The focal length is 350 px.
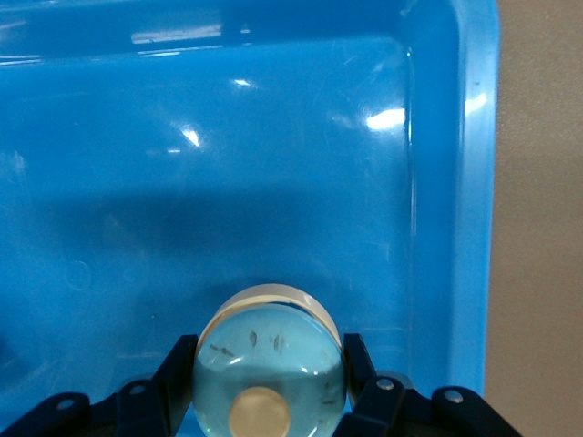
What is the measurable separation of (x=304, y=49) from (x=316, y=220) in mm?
77

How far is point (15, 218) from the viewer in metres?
0.184

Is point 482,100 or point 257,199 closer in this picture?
point 482,100

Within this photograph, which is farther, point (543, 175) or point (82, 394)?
point (543, 175)

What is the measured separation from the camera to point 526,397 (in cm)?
17.5

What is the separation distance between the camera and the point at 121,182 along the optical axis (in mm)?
175

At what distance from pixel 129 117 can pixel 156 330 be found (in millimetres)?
110

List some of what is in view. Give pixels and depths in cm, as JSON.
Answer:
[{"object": "blue bell", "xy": [271, 339], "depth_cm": 11.9}, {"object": "bright-blue floor", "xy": [183, 183], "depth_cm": 17.2}]

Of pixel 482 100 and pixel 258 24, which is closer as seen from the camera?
pixel 482 100

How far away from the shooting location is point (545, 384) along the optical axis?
0.173 metres

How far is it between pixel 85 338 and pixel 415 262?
0.179m

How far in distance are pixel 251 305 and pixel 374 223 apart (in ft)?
0.229

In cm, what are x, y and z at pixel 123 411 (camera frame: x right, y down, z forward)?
(-4.9, 5.5, 9.9)

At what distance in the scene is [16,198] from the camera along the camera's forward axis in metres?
0.181

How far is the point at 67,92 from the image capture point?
169mm

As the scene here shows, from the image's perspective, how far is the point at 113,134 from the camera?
17.1cm

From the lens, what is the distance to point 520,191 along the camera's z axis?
0.160 meters

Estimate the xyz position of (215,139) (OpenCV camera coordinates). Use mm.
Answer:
(-37, -38, 166)
